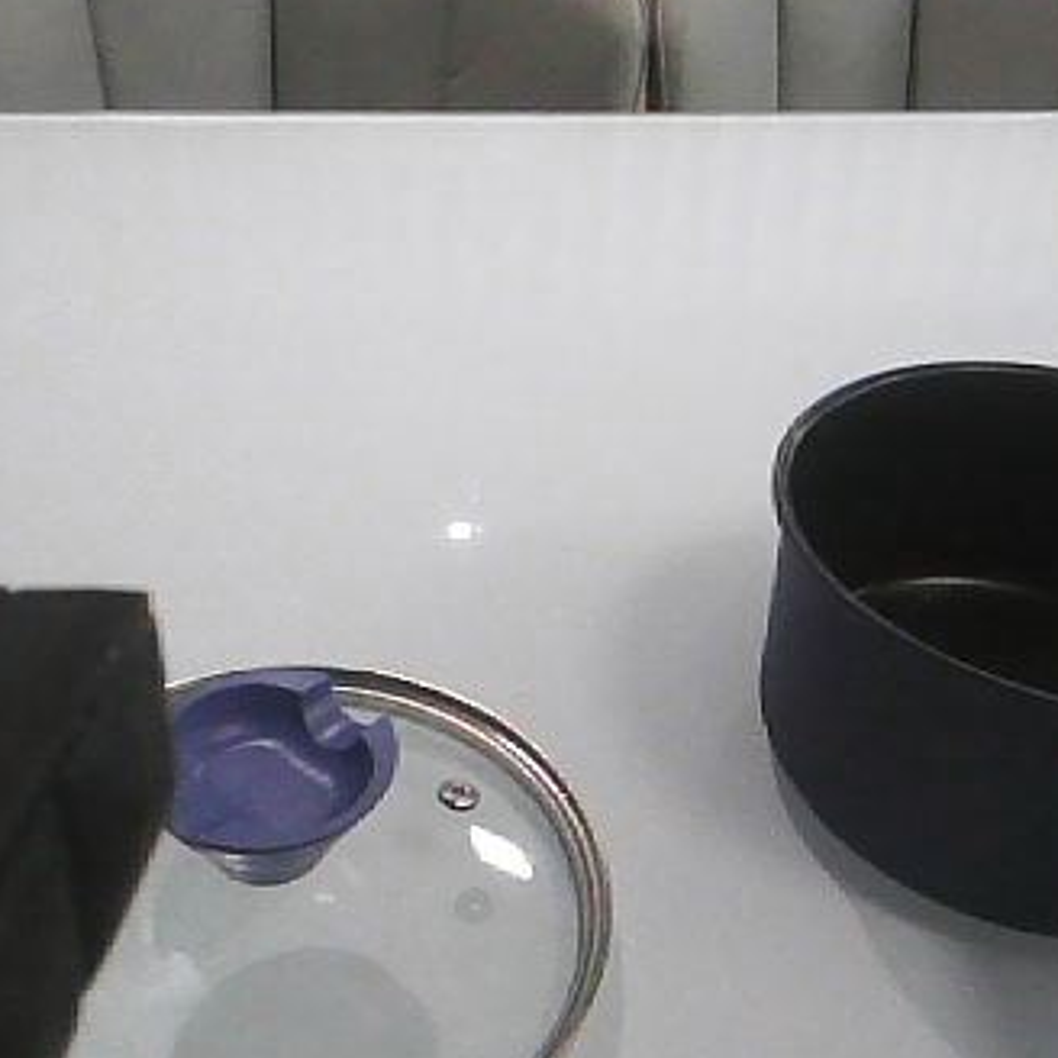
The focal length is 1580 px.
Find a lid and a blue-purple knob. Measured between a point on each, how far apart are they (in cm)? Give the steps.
Lid: at (333, 1027), depth ≈ 38.5 cm
Blue-purple knob: at (275, 775), depth ≈ 38.6 cm
Difference in the image plane ≈ 6.2 cm
Depth difference = 38.6 - 38.5 = 0.1 cm
Distance = √(difference in the image plane² + depth difference²) = √(6.2² + 0.1²) = 6.2 cm
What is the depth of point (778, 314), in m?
0.735
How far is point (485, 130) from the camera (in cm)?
90.2
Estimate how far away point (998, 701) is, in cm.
38.0
